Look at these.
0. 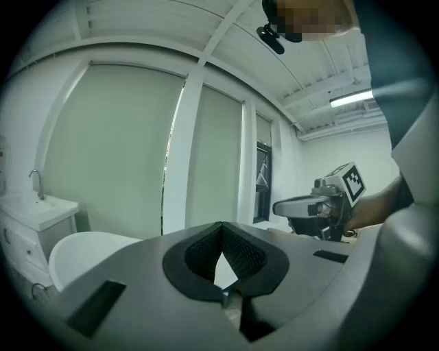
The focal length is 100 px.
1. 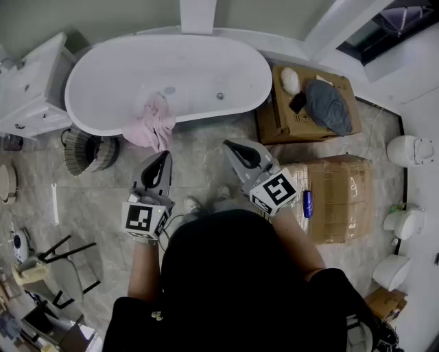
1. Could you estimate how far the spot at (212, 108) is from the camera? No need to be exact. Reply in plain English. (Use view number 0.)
I'd estimate 1.3 m.
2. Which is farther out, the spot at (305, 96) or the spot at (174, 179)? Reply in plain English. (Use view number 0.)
It's the spot at (305, 96).
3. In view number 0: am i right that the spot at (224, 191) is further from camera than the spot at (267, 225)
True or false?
false
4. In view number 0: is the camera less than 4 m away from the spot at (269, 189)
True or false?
true
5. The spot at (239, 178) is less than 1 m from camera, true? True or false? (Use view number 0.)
false
